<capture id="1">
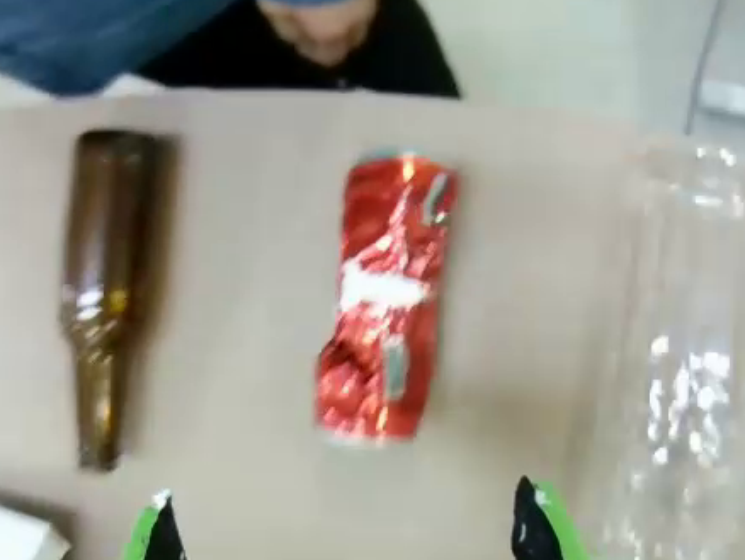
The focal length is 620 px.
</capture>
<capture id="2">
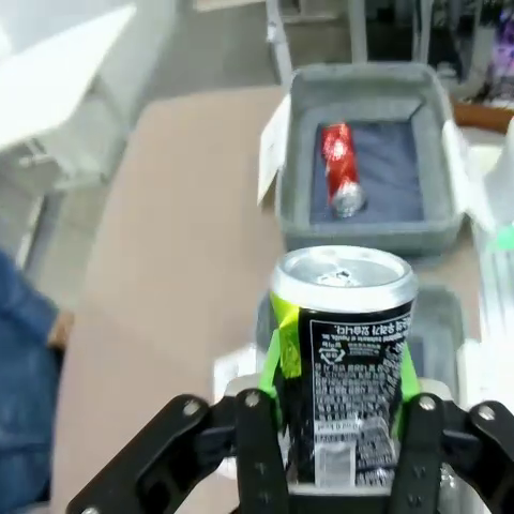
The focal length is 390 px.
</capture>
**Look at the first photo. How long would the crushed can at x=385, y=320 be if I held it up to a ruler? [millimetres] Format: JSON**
{"result_mm": 128}

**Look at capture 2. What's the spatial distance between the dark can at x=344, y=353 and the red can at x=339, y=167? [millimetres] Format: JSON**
{"result_mm": 443}

